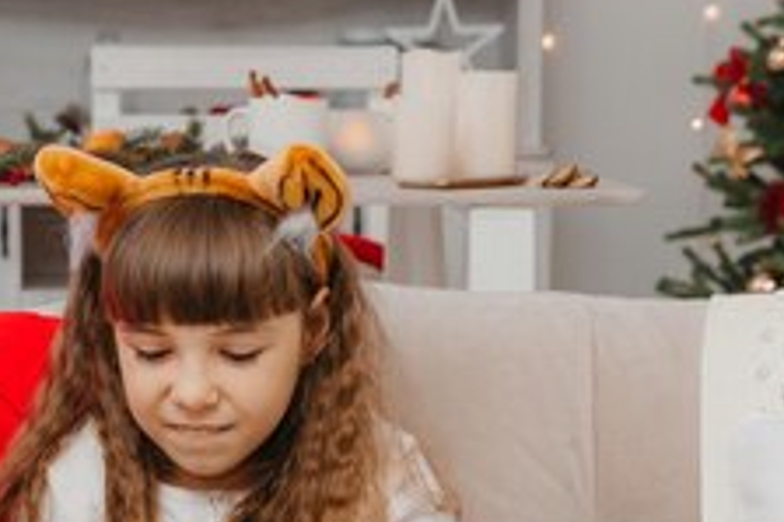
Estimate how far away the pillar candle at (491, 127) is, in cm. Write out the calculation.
Edge pixels: (486, 69), (487, 185)
Physical size ~ 14.1 cm
Size in the image = sqrt((487 - 486)**2 + (185 - 69)**2) = 116 px
Focal length ~ 2350 px
Depth = focal length * physical size / size in the image = 2350 * 14.1 / 116 = 285.6 cm
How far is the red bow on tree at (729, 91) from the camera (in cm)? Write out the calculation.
Edge pixels: (733, 46), (726, 124)
Physical size ~ 13.8 cm
Size in the image = sqrt((733 - 726)**2 + (124 - 46)**2) = 78 px
Depth = focal length * physical size / size in the image = 2350 * 13.8 / 78 = 415.8 cm
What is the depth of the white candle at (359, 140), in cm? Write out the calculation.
Edge pixels: (359, 106), (359, 173)
Physical size ~ 8.7 cm
Size in the image = 173 - 106 = 67 px
Depth = focal length * physical size / size in the image = 2350 * 8.7 / 67 = 305.1 cm
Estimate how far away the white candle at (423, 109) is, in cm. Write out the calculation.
Edge pixels: (430, 49), (420, 187)
Physical size ~ 16.7 cm
Size in the image = sqrt((430 - 420)**2 + (187 - 49)**2) = 138 px
Depth = focal length * physical size / size in the image = 2350 * 16.7 / 138 = 284.4 cm
